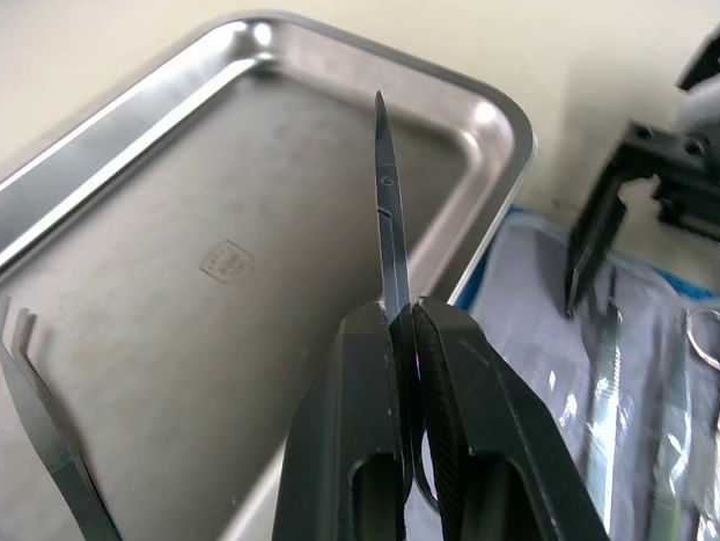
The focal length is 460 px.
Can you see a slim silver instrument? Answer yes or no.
Yes
